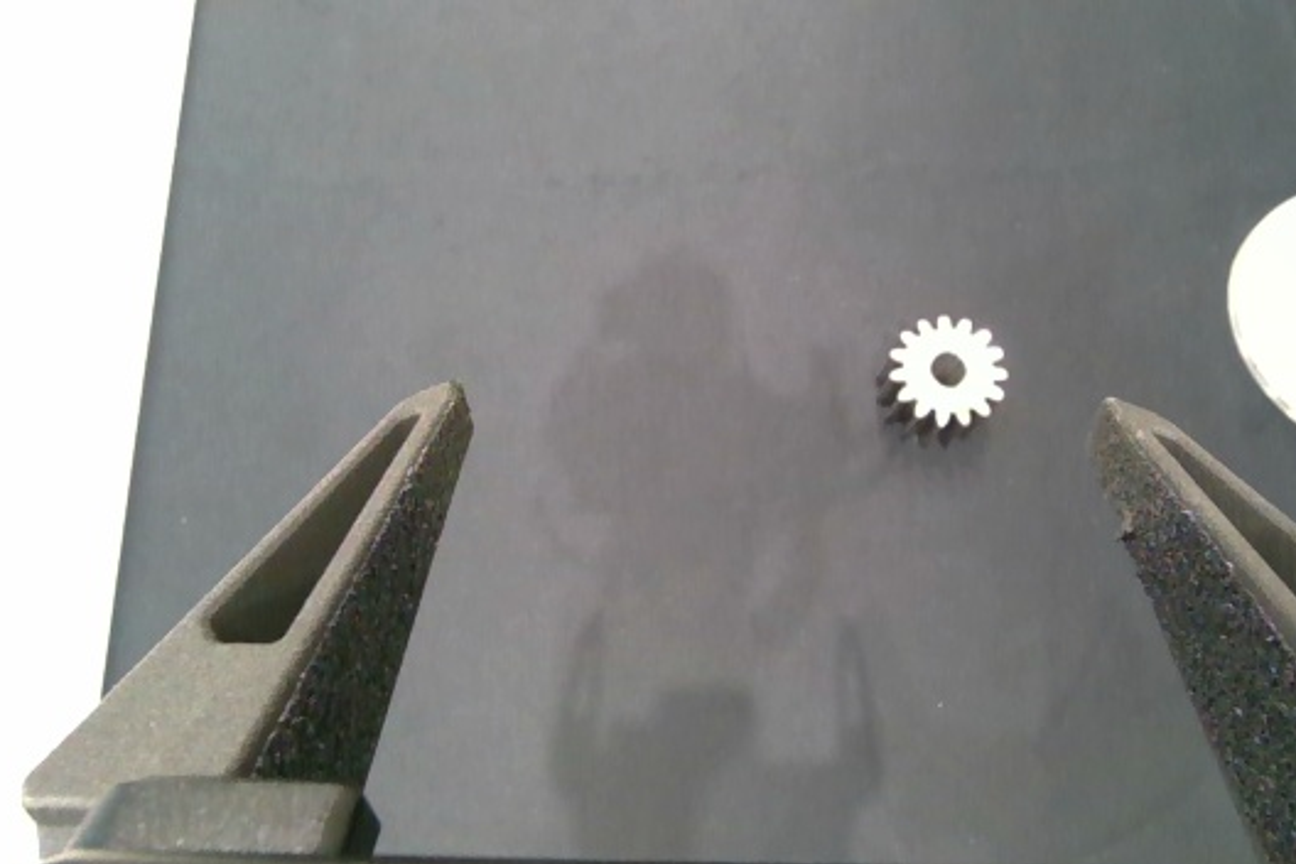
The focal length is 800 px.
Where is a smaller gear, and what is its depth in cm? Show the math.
Position in the image: (941, 376)
Edge pixels: (895, 350), (990, 406)
Apparent size = sqrt((990 - 895)^2 + (406 - 350)^2) = 110 px
Actual size ≈ 4.6 cm
Depth = focal length * actual size / apparent size = 800 * 4.6 / 110 = 33.5 cm
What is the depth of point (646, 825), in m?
0.320
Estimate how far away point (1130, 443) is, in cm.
11.4
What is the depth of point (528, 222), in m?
0.390
